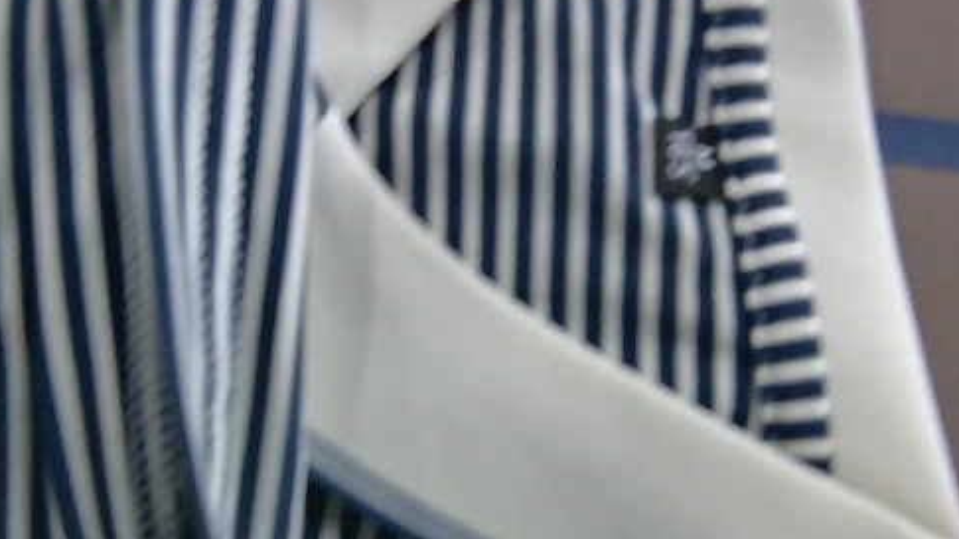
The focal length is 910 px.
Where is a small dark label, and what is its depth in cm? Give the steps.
Position in the image: (689, 172)
Endpoints: (688, 125), (688, 196)
Size in pixels = 196 - 125 = 71 px
Real size ~ 1.3 cm
Depth = focal length * real size / size in pixels = 910 * 1.3 / 71 = 16.7 cm
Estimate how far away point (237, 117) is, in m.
0.144
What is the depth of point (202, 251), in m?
0.140
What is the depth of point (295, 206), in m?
0.146
